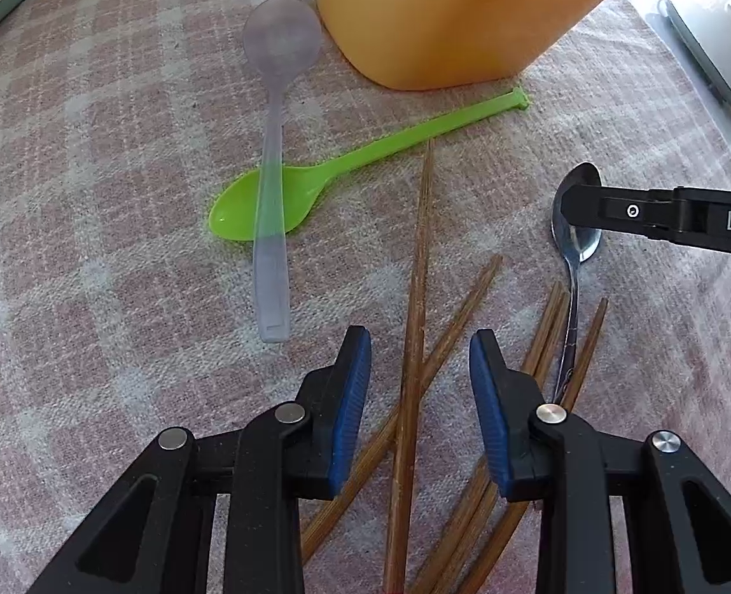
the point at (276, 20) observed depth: 15.2 cm
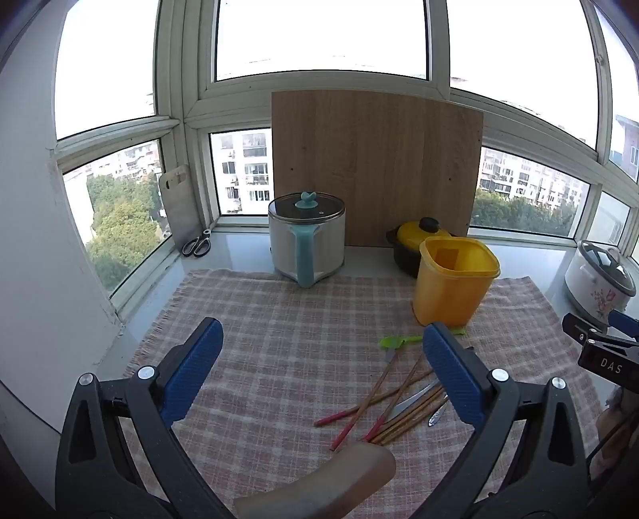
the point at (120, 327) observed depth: 38.8 cm
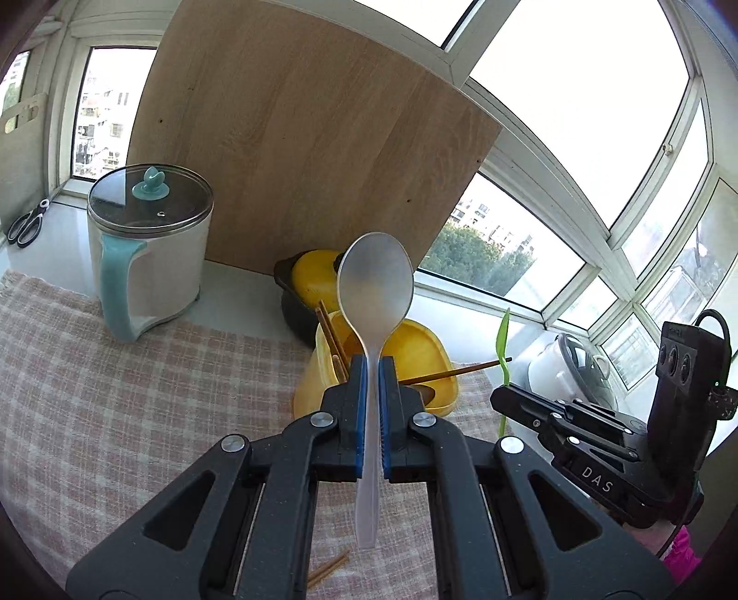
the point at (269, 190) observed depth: 38.5 cm
